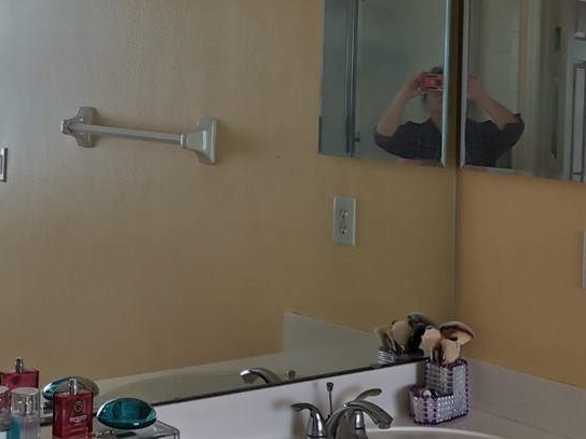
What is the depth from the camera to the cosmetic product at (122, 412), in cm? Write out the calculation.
Edge pixels: (96, 416), (156, 411)
Physical size across the line of sight ≈ 10.2 cm
Apparent size = √((156 - 96)² + (416 - 411)²) = 60 px
Focal length ≈ 1300 px
Depth = focal length × physical size / apparent size = 1300 × 10.2 / 60 = 221.0 cm
